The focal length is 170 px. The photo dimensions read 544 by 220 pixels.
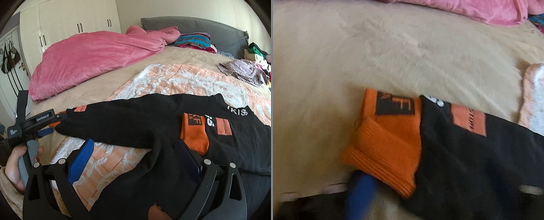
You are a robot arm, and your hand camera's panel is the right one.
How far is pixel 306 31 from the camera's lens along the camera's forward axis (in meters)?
0.190

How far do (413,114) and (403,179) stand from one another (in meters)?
0.056

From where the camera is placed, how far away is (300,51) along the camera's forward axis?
0.168 metres

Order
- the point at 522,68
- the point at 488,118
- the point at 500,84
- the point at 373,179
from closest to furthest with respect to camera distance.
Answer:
the point at 373,179
the point at 488,118
the point at 500,84
the point at 522,68

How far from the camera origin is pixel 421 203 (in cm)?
10.5

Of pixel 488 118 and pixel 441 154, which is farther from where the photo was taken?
pixel 488 118

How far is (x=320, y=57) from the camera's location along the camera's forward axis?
0.563ft

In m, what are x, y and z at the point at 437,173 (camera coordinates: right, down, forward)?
(0.020, 0.046, 0.118)

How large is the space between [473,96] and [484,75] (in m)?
0.064

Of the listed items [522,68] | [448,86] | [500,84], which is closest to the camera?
[448,86]

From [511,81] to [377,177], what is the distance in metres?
0.272

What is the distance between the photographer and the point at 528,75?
0.297 m

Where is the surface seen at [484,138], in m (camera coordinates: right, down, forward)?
(0.075, 0.028, 0.159)

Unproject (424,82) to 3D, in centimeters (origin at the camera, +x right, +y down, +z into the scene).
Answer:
(1.8, -3.2, 19.5)

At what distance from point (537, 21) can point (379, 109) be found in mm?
1692

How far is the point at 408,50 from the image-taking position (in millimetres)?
224

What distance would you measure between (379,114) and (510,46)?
0.435m

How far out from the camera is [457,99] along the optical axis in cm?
19.3

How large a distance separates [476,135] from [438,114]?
0.043 meters

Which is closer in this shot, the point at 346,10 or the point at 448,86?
the point at 448,86

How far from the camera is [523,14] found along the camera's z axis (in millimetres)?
640

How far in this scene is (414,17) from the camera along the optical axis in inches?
11.62

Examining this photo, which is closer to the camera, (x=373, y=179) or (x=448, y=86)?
(x=373, y=179)
